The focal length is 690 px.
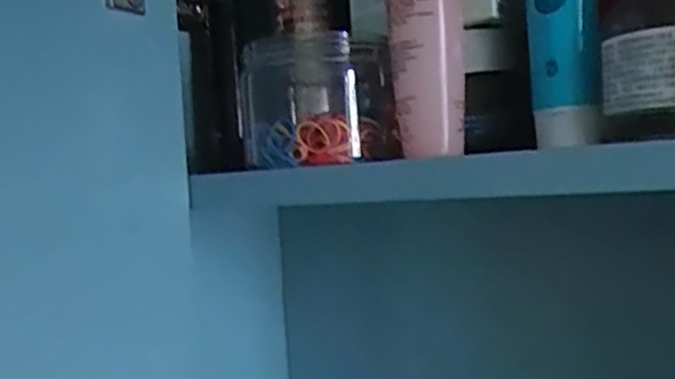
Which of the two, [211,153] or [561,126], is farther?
[211,153]

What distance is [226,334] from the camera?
0.417m

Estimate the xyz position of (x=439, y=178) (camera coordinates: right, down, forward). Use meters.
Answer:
(0.041, -0.005, 0.280)

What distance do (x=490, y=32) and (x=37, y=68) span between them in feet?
0.652

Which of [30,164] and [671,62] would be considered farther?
[30,164]

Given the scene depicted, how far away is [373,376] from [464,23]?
0.319 m

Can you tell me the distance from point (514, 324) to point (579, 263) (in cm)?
7.8

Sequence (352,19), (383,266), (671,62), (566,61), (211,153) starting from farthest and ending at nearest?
1. (383,266)
2. (211,153)
3. (352,19)
4. (566,61)
5. (671,62)

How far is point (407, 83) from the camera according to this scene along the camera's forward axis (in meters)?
0.300

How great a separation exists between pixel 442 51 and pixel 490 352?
0.353 meters

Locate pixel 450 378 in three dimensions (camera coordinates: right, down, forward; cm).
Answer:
(9.4, 15.7, 57.3)

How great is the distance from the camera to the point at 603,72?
284 mm

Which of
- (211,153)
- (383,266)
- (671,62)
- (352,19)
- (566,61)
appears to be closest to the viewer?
(671,62)

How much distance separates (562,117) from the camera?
11.54 inches

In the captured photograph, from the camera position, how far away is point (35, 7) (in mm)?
247

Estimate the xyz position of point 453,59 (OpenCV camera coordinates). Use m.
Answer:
(0.051, -0.057, 0.303)

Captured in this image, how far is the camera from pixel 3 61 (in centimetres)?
23.7

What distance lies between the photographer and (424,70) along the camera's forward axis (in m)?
0.300

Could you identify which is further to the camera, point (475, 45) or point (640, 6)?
point (475, 45)

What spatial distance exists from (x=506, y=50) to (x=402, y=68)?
6.4cm

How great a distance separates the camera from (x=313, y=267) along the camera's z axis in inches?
19.02

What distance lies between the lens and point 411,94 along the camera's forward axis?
11.82 inches

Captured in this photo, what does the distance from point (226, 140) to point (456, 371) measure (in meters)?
0.304
